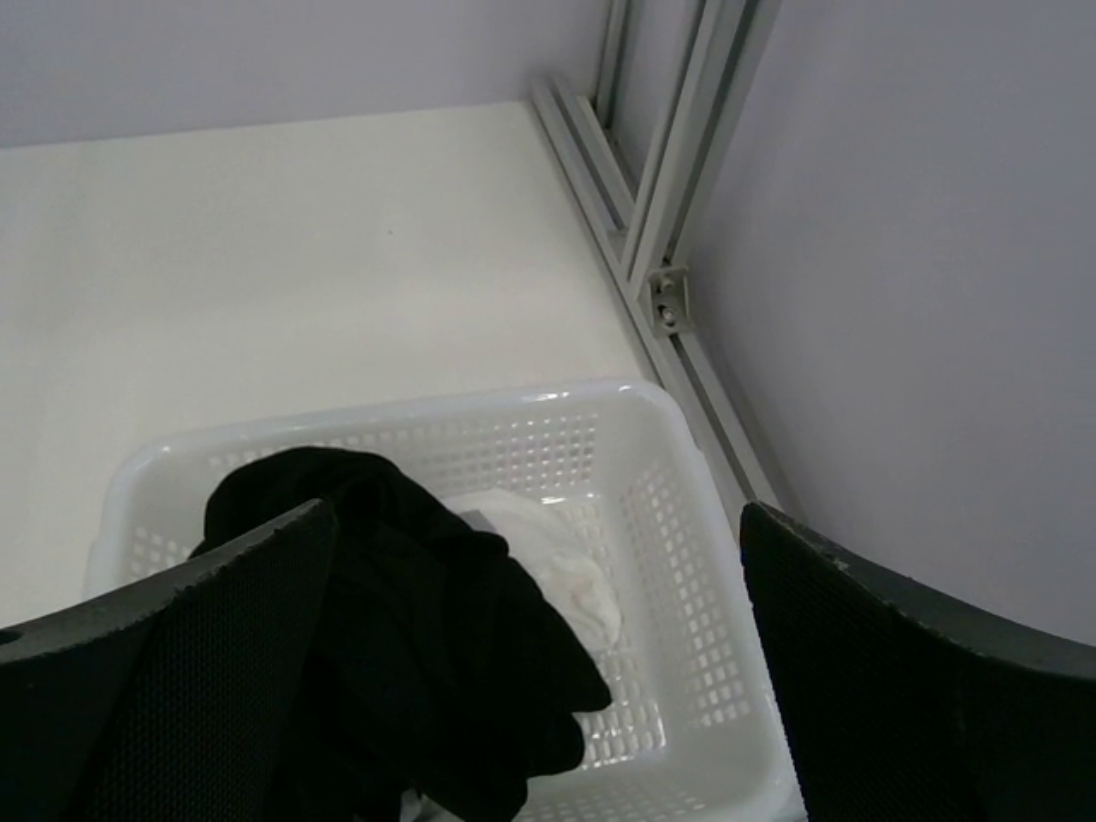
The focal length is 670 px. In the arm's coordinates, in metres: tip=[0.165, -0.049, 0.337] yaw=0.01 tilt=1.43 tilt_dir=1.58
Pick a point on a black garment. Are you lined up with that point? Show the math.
Black garment: pixel (447, 677)
Spot straight below the gripper: (506, 690)
Error right in the picture ≈ -0.028 m
Error up in the picture ≈ 0.000 m
Picture right, in the arm's axes = (cos(yaw), sin(yaw)) = (cos(0.01), sin(0.01)) = (1.000, 0.010)
Picture up, in the arm's axes = (-sin(yaw), cos(yaw)) = (-0.010, 1.000)
Move = error right * picture right + error up * picture up = -0.028 * (1.000, 0.010) + 0.000 * (-0.010, 1.000) = (-0.028, 0.000) m
New position = tip + move = (0.165, -0.049) + (-0.028, 0.000) = (0.137, -0.049) m
Length of the move = sqrt((-0.028)^2 + 0.000^2) = 0.028 m
Lined up (within 0.02 m)? 0.028 >= 0.02, so no
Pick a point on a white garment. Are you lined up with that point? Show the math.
White garment: pixel (545, 543)
Spot straight below the gripper: (506, 690)
Error right in the picture ≈ 0.025 m
Error up in the picture ≈ 0.111 m
Picture right, in the arm's axes = (cos(yaw), sin(yaw)) = (cos(0.01), sin(0.01)) = (1.000, 0.010)
Picture up, in the arm's axes = (-sin(yaw), cos(yaw)) = (-0.010, 1.000)
Move = error right * picture right + error up * picture up = 0.025 * (1.000, 0.010) + 0.111 * (-0.010, 1.000) = (0.024, 0.111) m
New position = tip + move = (0.165, -0.049) + (0.024, 0.111) = (0.189, 0.062) m
Length of the move = sqrt(0.024^2 + 0.111^2) = 0.114 m
Lined up (within 0.02 m)? 0.114 >= 0.02, so no
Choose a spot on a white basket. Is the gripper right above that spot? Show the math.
White basket: pixel (687, 745)
Spot straight below the gripper: (506, 690)
Error right in the picture ≈ 0.111 m
Error up in the picture ≈ -0.016 m
Picture right, in the arm's axes = (cos(yaw), sin(yaw)) = (cos(0.01), sin(0.01)) = (1.000, 0.010)
Picture up, in the arm's axes = (-sin(yaw), cos(yaw)) = (-0.010, 1.000)
Move = error right * picture right + error up * picture up = 0.111 * (1.000, 0.010) + (-0.016) * (-0.010, 1.000) = (0.111, -0.015) m
New position = tip + move = (0.165, -0.049) + (0.111, -0.015) = (0.276, -0.064) m
Length of the move = sqrt(0.111^2 + (-0.015)^2) = 0.112 m
Lined up (within 0.02 m)? 0.112 >= 0.02, so no
